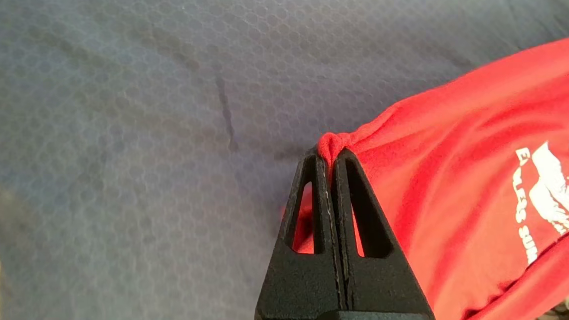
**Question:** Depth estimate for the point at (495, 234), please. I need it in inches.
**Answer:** 9.4 in

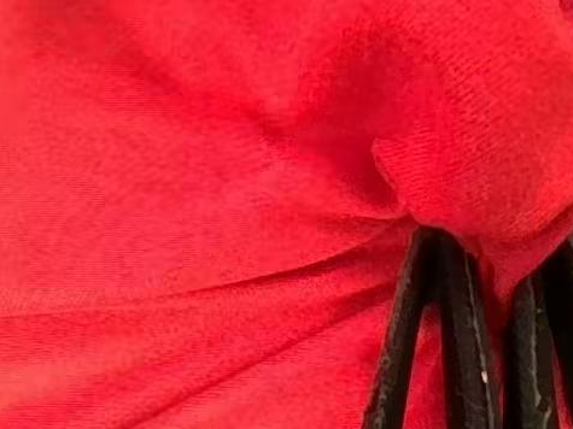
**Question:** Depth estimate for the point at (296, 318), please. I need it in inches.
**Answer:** 5.2 in

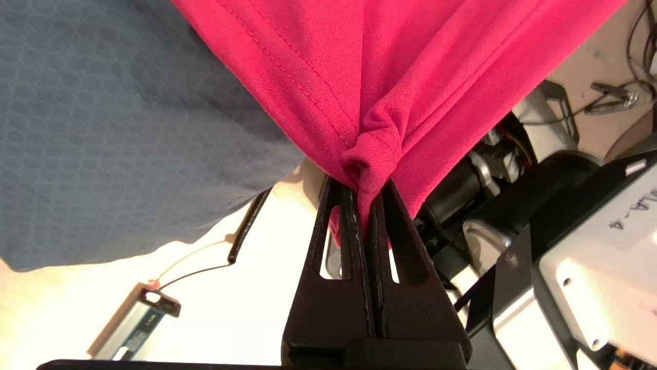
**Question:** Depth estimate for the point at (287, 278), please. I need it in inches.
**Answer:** 34.3 in

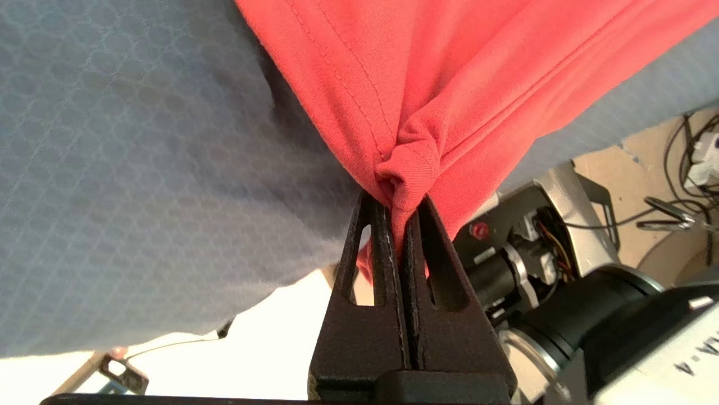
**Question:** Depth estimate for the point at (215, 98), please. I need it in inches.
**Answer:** 5.2 in

